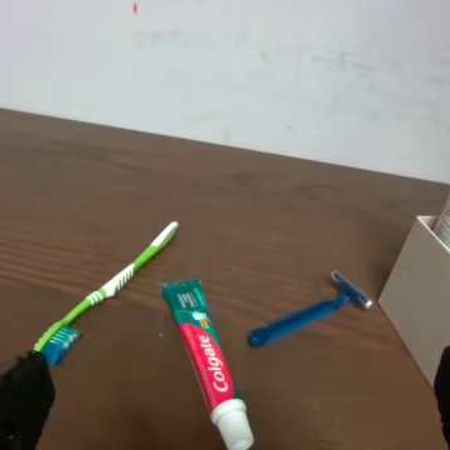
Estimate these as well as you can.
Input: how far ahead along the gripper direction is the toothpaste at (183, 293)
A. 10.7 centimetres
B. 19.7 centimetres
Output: B. 19.7 centimetres
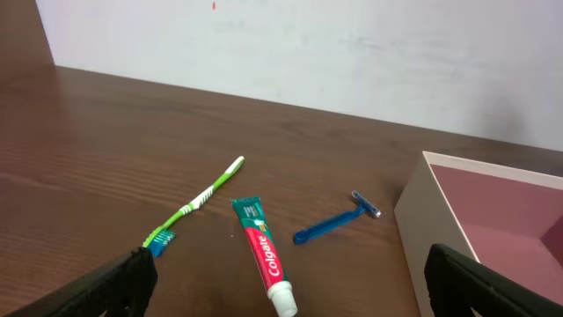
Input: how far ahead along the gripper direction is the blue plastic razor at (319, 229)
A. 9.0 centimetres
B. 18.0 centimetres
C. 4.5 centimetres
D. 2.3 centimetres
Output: B. 18.0 centimetres
